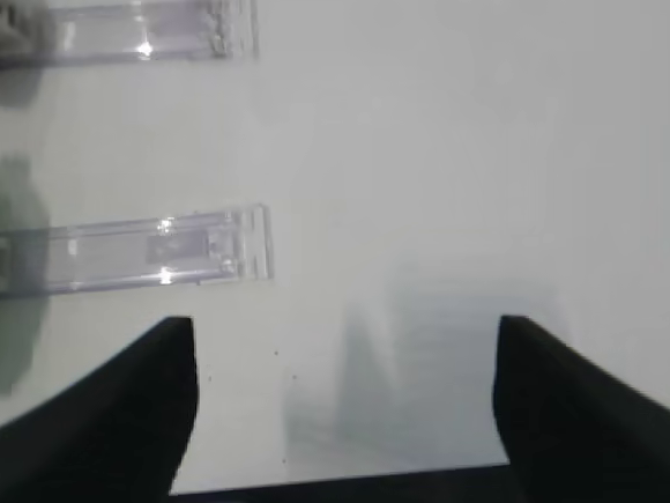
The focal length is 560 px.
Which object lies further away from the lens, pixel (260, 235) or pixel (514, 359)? Pixel (260, 235).
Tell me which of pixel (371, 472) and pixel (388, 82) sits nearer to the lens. Pixel (371, 472).
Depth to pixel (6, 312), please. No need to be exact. Approximately 283 millimetres.
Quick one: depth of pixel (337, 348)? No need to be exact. Approximately 285 millimetres.
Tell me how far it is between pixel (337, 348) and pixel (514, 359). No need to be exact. Approximately 182 millimetres.
